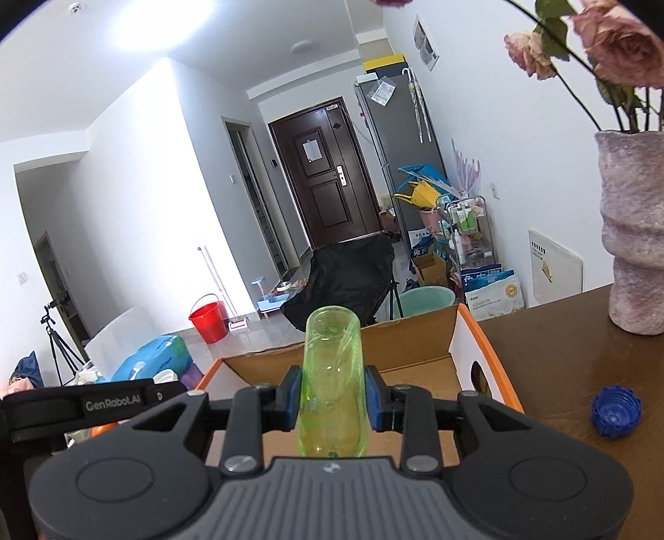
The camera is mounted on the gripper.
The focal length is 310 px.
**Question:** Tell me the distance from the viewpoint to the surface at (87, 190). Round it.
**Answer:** 2.53 meters or so.

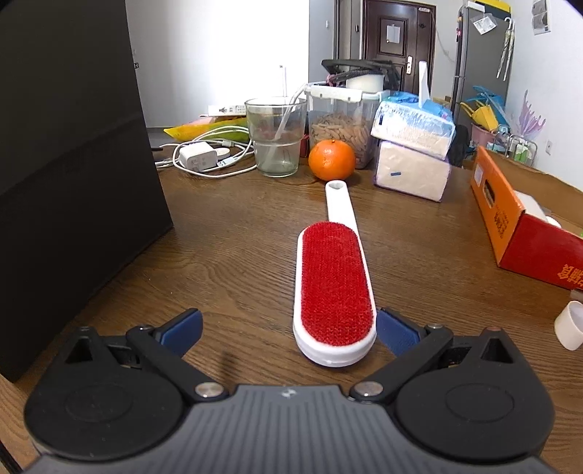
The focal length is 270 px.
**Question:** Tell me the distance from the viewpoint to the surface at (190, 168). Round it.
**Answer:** 0.39 meters or so.

